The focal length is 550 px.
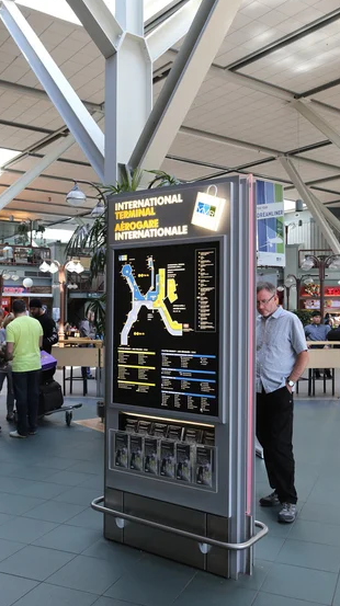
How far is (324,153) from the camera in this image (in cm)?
1450

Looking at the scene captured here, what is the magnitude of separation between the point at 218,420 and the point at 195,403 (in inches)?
6.9

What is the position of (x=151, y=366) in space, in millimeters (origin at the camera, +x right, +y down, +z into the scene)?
(-105, 371, 3229)

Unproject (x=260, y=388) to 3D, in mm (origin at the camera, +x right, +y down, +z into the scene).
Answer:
(624, 590, 3809)

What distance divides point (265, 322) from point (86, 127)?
3047 millimetres

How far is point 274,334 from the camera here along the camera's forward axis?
382 cm

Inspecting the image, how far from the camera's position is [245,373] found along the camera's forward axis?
2.93 m

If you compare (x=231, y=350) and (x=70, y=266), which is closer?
(x=231, y=350)

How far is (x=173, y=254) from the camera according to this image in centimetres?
315

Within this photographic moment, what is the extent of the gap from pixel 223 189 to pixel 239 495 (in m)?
1.63

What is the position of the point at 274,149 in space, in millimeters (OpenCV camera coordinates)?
(2737, -4012, 14344)

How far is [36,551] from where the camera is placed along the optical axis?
3240 millimetres

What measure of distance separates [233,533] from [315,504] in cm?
141

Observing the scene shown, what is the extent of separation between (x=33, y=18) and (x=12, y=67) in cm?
165

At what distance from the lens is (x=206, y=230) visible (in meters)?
3.00

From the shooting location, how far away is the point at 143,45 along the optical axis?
5.31 m

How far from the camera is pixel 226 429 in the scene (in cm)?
293

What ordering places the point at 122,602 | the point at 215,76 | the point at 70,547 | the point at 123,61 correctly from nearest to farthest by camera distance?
the point at 122,602
the point at 70,547
the point at 123,61
the point at 215,76

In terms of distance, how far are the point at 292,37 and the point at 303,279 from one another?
1529 cm

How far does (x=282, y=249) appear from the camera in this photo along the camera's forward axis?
241 inches

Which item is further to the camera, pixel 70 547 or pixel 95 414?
pixel 95 414

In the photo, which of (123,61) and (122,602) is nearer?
(122,602)

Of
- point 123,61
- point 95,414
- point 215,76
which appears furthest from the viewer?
point 215,76
